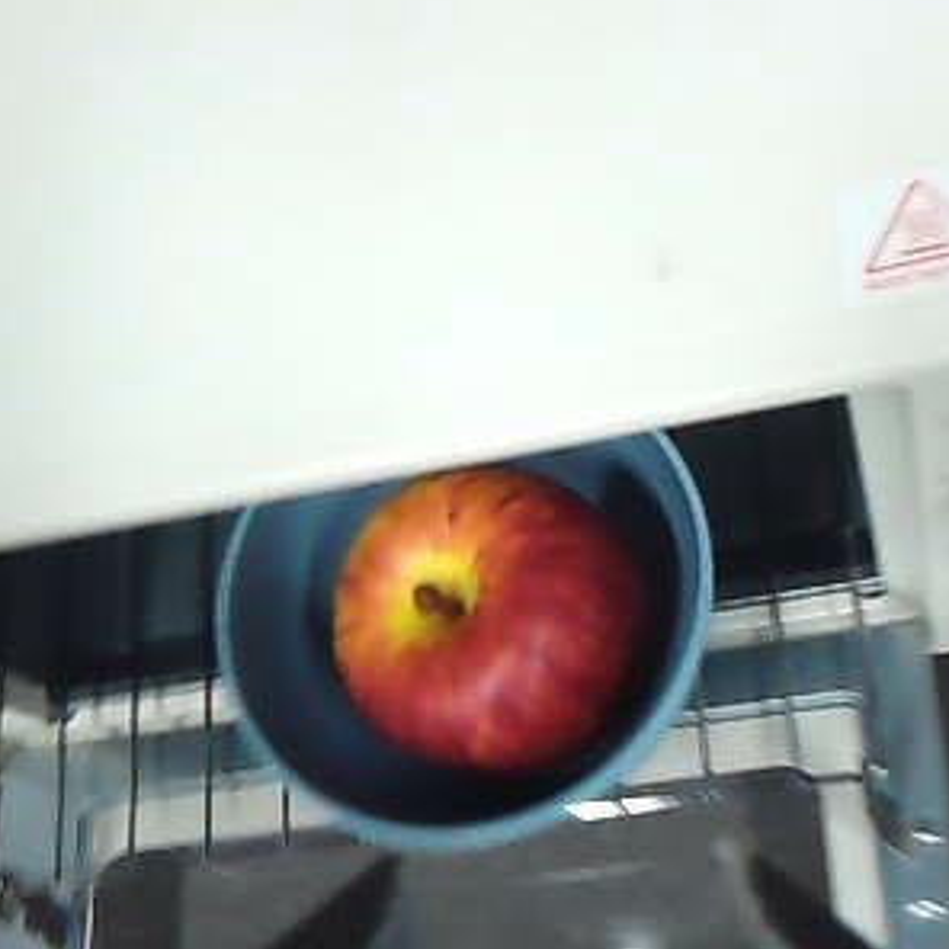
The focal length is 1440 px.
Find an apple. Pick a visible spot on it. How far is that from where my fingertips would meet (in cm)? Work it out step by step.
Where the fingertips would meet: at (579, 889), depth ≈ 13.4 cm
Apple: at (485, 597), depth ≈ 32.1 cm
Ahead = object depth - fingertip depth = 32.1 - 13.4 = 18.7 cm
Right of the fingertips ≈ -2.1 cm
Down from the fingertips ≈ -2.9 cm
Straight-line distance = sqrt(ahead^2 + right^2 + down^2) = sqrt(18.7^2 + (-2.1)^2 + (-2.9)^2) = 19.0 cm
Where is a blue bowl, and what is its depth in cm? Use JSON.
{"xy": [286, 549], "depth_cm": 33.9}
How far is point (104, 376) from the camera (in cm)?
29.2
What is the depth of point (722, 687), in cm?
41.7
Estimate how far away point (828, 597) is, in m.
0.41
